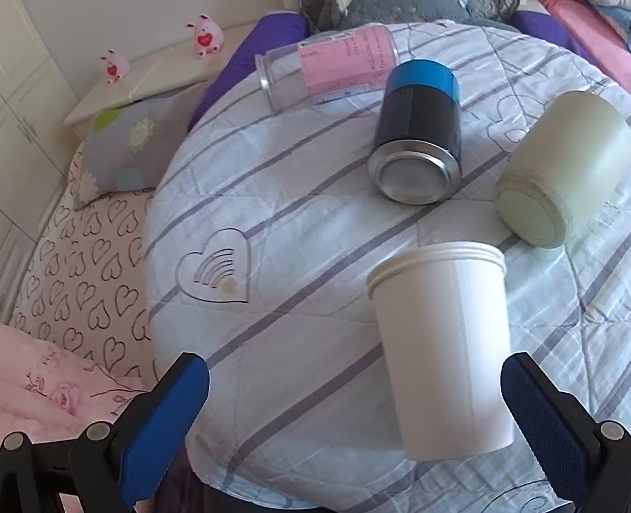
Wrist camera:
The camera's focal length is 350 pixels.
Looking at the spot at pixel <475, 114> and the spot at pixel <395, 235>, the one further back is the spot at pixel <475, 114>.
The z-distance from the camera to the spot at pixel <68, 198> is 1156 mm.
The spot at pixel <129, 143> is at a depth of 980 mm.
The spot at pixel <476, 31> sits 375 mm from the camera.
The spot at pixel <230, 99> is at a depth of 386 mm.
